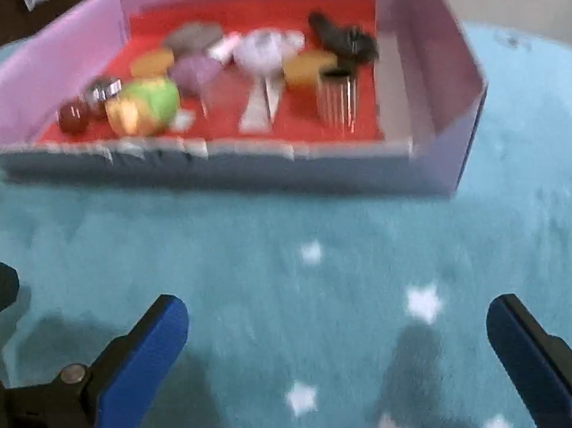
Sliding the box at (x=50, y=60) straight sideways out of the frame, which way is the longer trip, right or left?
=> Right
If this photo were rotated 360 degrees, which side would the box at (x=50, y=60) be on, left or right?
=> Left
